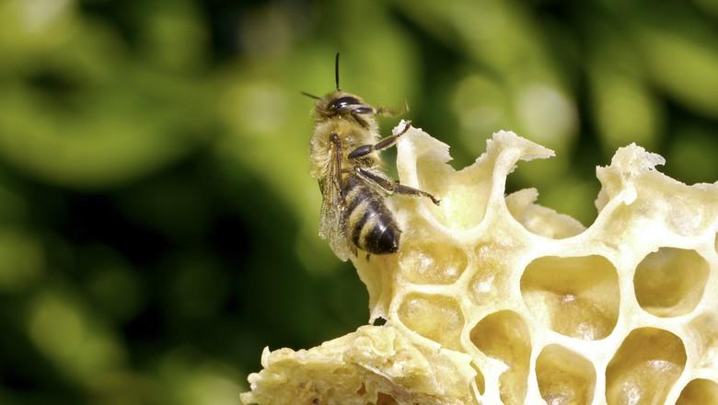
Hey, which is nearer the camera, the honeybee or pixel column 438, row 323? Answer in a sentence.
When the honeybee and pixel column 438, row 323 are compared by distance to the camera, the closer is pixel column 438, row 323.
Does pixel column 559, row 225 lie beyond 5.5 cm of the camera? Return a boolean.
True
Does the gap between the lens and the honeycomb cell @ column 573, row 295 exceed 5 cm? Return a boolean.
True
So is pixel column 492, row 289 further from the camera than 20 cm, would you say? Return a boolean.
False
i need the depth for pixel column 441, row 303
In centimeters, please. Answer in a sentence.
Pixel column 441, row 303 has a depth from the camera of 8.5 cm.
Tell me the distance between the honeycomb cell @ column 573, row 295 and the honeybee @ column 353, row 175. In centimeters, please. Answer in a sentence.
Measured point to point, the honeycomb cell @ column 573, row 295 and the honeybee @ column 353, row 175 are 2.5 cm apart.
